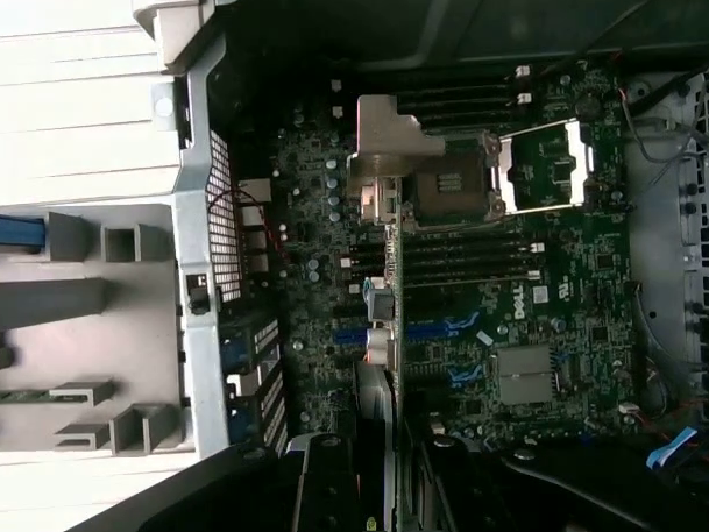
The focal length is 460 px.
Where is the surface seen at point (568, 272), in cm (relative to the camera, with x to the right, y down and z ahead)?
(17.2, 0.6, 36.9)

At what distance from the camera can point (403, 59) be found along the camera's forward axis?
357 millimetres

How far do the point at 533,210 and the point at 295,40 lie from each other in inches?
8.07

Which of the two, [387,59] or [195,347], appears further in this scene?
[387,59]

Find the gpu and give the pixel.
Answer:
(384, 341)

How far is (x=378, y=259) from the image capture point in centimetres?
36.4

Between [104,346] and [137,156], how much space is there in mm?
164

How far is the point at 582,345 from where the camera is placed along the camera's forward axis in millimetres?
369

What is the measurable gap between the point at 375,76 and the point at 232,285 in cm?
19.9

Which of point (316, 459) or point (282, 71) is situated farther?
point (282, 71)

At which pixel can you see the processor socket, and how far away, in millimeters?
(446, 189), 365 millimeters

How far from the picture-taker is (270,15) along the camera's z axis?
26.2cm

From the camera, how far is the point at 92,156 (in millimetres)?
388

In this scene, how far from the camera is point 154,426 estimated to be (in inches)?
13.93

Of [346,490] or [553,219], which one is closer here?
[346,490]

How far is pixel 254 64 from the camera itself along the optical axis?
306 millimetres

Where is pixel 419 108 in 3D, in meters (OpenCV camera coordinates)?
(0.051, -0.124, 0.365)

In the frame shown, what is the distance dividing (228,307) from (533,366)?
0.787 ft

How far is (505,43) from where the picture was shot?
0.34 m
